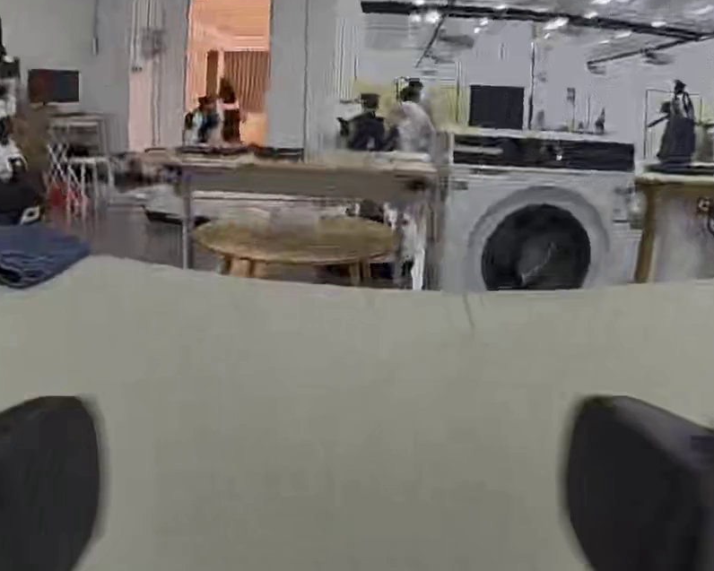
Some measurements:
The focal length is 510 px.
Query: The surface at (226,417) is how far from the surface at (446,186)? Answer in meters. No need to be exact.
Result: around 1.09 m
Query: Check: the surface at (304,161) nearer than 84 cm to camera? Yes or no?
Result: no
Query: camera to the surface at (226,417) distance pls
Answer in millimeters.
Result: around 542 mm
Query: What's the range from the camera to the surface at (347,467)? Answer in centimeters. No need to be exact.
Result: around 49 cm
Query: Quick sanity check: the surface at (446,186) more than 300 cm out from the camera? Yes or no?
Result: no
